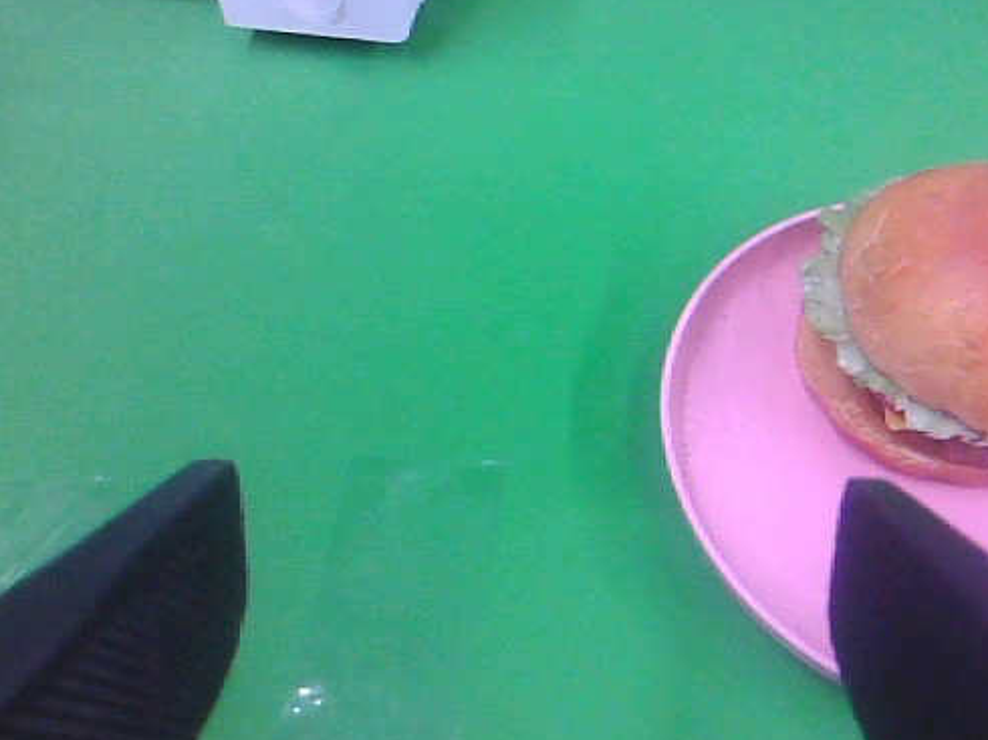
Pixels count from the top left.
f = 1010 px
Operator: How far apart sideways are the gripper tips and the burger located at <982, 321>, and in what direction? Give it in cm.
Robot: right: 14.1 centimetres
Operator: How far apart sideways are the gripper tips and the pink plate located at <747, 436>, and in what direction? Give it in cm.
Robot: right: 8.0 centimetres
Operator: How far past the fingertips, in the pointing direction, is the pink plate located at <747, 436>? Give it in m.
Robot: 0.231 metres
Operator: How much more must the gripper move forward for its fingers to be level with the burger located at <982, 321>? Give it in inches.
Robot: 7.4 inches
